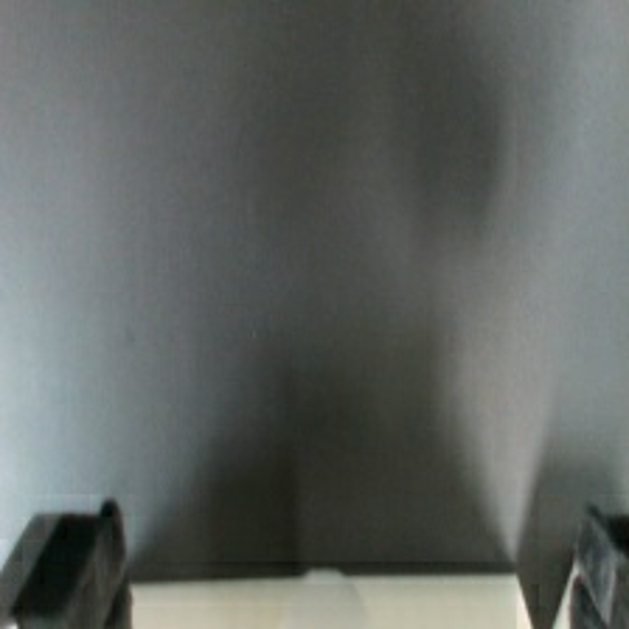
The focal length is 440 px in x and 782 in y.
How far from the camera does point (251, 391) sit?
0.11 m

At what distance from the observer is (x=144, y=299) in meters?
0.10

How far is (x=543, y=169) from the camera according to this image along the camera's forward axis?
0.317ft

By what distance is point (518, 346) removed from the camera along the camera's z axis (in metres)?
0.11

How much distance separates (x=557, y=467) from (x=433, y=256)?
5.5 centimetres

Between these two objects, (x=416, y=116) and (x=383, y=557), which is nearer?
(x=416, y=116)

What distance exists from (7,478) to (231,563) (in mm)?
60

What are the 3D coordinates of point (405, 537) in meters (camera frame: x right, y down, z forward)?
(0.025, 0.037, 0.129)

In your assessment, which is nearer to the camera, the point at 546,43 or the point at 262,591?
the point at 546,43

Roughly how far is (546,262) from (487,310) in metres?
0.01

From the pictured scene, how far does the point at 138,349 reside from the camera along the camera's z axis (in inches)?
4.17

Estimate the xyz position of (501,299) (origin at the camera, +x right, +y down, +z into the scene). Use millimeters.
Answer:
(44, -1, 106)

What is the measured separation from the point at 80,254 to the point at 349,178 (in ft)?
0.20

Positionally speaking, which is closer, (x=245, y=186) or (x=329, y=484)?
(x=245, y=186)

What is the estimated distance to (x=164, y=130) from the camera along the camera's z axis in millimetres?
91

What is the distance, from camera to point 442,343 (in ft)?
0.36

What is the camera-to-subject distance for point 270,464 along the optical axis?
119mm

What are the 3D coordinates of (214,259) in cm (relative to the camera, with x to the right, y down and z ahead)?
(-2.3, -0.6, 10.0)

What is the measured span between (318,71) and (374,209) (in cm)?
2.1

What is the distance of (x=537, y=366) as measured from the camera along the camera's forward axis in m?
0.11

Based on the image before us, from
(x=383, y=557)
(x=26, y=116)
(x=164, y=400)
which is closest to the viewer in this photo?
(x=26, y=116)

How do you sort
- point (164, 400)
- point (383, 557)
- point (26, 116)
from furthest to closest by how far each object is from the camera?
point (383, 557) → point (164, 400) → point (26, 116)

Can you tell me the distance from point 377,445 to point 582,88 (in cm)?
6.6
